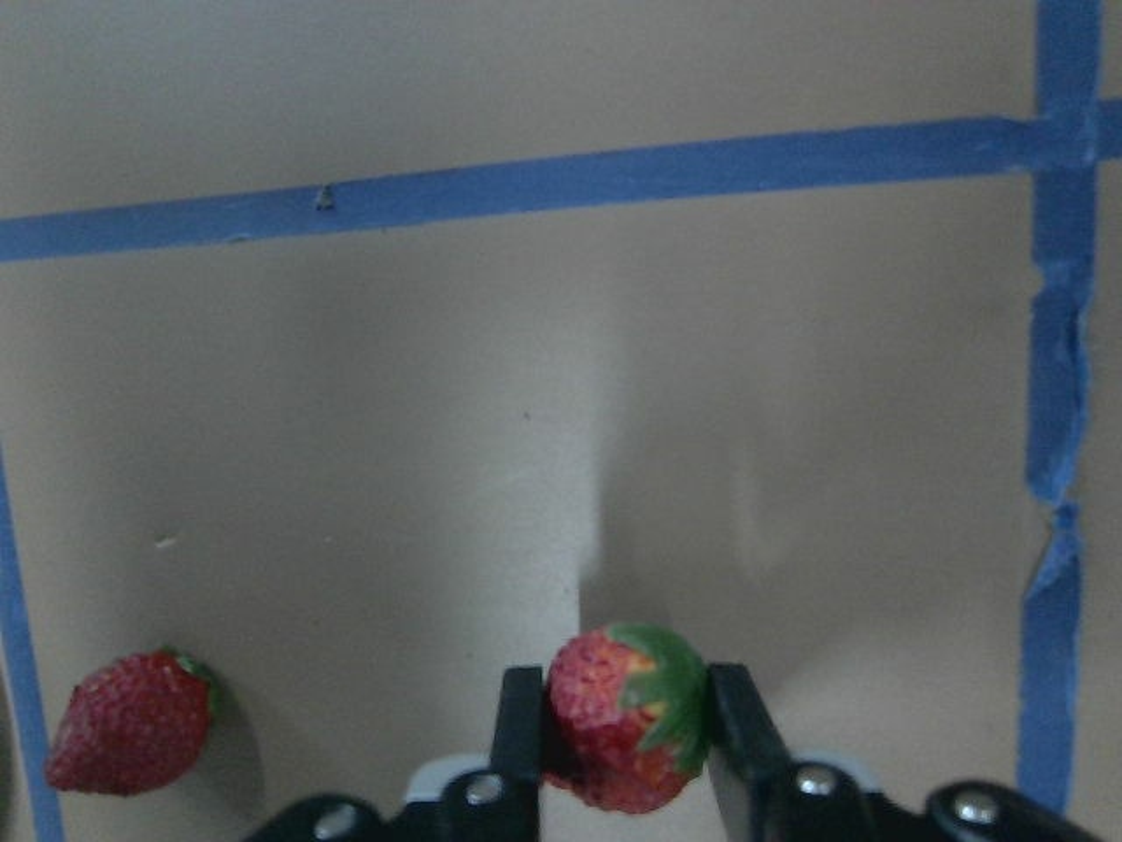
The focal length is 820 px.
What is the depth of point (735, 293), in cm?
15.2
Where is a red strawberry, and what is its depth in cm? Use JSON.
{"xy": [134, 727], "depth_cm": 17.4}
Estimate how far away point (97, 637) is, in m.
0.201
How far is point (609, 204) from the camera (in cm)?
15.5
